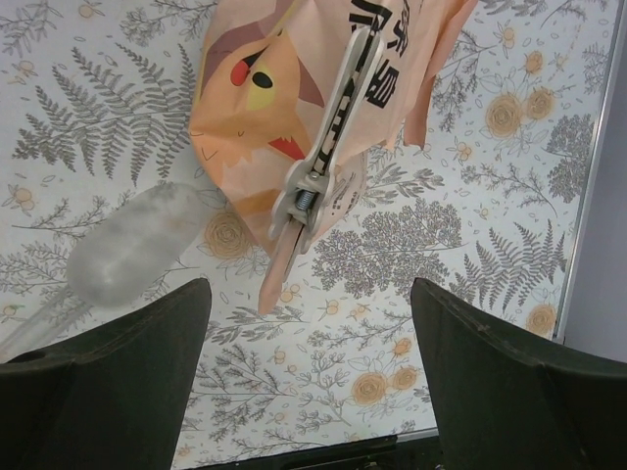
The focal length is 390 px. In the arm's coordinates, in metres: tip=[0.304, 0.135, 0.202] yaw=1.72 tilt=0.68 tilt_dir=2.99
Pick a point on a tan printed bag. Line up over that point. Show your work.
Tan printed bag: pixel (275, 54)
Going straight down, the gripper lands at: (284, 248)
Offset right in the picture ≈ -0.003 m
Offset up in the picture ≈ 0.099 m
Picture right, in the arm's axes = (cos(yaw), sin(yaw)) = (cos(1.72), sin(1.72)) = (-0.149, 0.989)
Picture up, in the arm's axes = (-sin(yaw), cos(yaw)) = (-0.989, -0.149)
Move = offset right × picture right + offset up × picture up = -0.003 × (-0.149, 0.989) + 0.099 × (-0.989, -0.149) = (-0.097, -0.018) m
Goal = tip + move = (0.304, 0.135) + (-0.097, -0.018) = (0.207, 0.117) m
Length of the move = √((-0.097)² + (-0.018)²) = 0.099 m
Lined up to begin with (within 0.02 m)? 0.099 ≥ 0.02, so no
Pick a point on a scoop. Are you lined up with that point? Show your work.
Scoop: pixel (133, 247)
Going straight down, the gripper lands at: (284, 248)
Offset right in the picture ≈ -0.105 m
Offset up in the picture ≈ -0.025 m
Picture right, in the arm's axes = (cos(yaw), sin(yaw)) = (cos(1.72), sin(1.72)) = (-0.149, 0.989)
Picture up, in the arm's axes = (-sin(yaw), cos(yaw)) = (-0.989, -0.149)
Move = offset right × picture right + offset up × picture up = -0.105 × (-0.149, 0.989) + (-0.025) × (-0.989, -0.149) = (0.040, -0.100) m
Goal = tip + move = (0.304, 0.135) + (0.040, -0.100) = (0.344, 0.035) m
Length of the move = √(0.040² + (-0.100)²) = 0.108 m
Lined up (within 0.02 m)? 0.108 ≥ 0.02, so no
